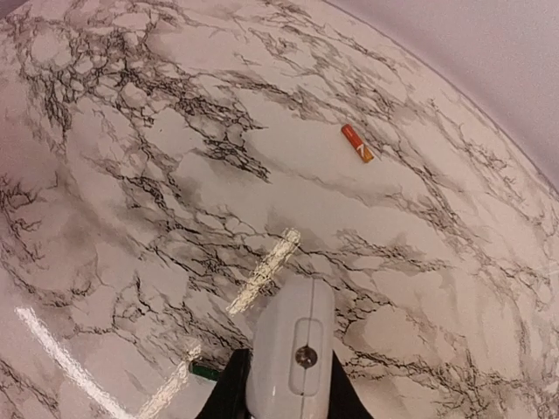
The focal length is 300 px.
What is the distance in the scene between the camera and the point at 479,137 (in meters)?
0.344

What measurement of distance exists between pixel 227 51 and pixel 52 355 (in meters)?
0.349

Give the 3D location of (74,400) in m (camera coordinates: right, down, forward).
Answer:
(-0.151, 0.147, 0.162)

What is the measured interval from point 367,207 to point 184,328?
0.187 meters

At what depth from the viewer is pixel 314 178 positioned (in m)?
0.268

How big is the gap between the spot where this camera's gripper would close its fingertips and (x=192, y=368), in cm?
12.4

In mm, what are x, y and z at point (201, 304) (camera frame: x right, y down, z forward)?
(-53, 72, 212)

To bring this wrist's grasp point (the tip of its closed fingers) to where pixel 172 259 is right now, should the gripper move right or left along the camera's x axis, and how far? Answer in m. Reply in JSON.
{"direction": "left", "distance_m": 0.079}

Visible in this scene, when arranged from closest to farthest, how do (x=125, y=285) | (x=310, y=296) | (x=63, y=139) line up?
(x=310, y=296) → (x=125, y=285) → (x=63, y=139)

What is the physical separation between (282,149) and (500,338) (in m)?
0.310

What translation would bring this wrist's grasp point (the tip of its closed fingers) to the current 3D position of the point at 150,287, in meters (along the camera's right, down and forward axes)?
(-0.094, 0.009, 0.115)

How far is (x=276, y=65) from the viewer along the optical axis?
1.038ft

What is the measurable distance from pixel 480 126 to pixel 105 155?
47.4cm

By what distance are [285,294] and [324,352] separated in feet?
0.059

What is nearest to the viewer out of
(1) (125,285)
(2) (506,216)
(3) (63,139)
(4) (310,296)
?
(4) (310,296)

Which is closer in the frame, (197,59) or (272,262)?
(272,262)

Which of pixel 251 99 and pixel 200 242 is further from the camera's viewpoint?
pixel 251 99

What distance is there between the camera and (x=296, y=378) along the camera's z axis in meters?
0.062

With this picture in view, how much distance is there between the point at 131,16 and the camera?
31.8 cm

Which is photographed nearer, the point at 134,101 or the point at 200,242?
the point at 200,242

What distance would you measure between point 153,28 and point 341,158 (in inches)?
11.14

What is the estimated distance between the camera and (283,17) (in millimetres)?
358

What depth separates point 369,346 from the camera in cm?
21.9

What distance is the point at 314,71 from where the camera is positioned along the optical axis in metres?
0.323

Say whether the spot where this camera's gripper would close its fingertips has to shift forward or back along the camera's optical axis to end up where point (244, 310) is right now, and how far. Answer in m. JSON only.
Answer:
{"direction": "forward", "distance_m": 0.121}

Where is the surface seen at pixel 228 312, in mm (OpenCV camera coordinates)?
(-33, 78, 213)

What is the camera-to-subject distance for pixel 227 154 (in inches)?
10.32
